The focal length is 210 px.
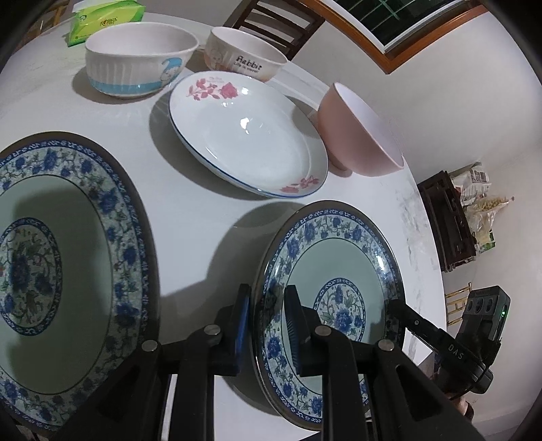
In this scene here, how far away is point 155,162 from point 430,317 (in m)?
0.558

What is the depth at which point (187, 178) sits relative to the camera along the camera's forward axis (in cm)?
14.7

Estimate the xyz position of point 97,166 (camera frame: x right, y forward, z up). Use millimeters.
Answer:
(-107, 92, 42)

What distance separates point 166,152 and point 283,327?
15.8cm

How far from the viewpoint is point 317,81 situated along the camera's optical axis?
44.0 centimetres

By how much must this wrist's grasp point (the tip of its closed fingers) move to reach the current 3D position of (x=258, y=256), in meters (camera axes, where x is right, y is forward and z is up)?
(-0.006, 0.028, 0.018)

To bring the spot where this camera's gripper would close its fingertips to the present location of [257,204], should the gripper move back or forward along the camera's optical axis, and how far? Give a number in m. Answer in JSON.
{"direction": "forward", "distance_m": 0.044}

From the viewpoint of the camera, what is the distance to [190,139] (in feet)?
0.521

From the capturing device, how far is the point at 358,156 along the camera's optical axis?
215 mm

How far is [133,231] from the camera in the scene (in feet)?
0.319

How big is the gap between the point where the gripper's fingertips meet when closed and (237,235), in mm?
47

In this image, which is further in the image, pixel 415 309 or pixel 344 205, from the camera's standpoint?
pixel 415 309

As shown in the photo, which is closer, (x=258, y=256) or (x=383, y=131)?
(x=258, y=256)

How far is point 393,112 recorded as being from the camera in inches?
41.31

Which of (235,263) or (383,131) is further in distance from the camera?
(383,131)

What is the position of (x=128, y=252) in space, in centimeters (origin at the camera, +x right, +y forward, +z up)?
(-7.6, 9.5, -1.0)

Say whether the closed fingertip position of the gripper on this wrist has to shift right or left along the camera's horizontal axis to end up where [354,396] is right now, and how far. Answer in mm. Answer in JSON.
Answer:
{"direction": "right", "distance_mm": 26}

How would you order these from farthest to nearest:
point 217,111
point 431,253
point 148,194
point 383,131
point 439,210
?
point 439,210 → point 431,253 → point 383,131 → point 217,111 → point 148,194

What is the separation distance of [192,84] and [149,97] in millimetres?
46

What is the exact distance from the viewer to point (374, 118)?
273mm

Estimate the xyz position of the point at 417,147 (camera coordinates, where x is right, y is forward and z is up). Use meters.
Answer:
(1.277, 1.313, 0.738)

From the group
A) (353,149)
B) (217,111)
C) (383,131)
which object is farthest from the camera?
(383,131)

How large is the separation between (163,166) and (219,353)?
134 mm

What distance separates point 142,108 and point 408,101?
1.532 m

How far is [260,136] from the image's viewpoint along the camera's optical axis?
21.2 centimetres

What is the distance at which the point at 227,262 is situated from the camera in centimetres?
14.3
